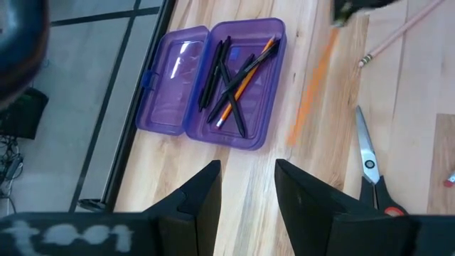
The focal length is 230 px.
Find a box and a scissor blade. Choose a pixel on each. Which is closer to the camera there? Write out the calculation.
Box: at (169, 116), depth ~ 45.2 cm
Scissor blade: at (372, 175), depth ~ 28.7 cm
Depths: 28.7 < 45.2
Answer: scissor blade
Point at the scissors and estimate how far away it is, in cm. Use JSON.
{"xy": [375, 196], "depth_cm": 28.2}
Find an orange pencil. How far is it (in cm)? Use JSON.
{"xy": [269, 45], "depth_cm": 38.7}
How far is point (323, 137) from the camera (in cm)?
32.7
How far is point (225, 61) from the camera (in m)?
0.429
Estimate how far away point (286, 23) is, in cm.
39.7
